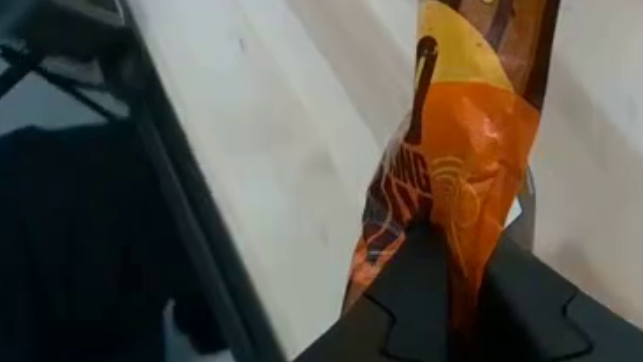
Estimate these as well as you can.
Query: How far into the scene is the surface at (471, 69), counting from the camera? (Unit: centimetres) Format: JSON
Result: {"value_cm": 8.2}
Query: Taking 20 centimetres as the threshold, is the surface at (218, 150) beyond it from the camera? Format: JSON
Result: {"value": true}
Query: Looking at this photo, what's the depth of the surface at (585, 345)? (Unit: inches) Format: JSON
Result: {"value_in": 2.4}
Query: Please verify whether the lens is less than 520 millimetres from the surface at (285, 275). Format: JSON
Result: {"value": true}
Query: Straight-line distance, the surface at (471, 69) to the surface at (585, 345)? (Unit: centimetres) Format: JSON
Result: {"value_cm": 4.2}
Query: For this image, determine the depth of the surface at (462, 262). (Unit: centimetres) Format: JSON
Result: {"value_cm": 8.5}
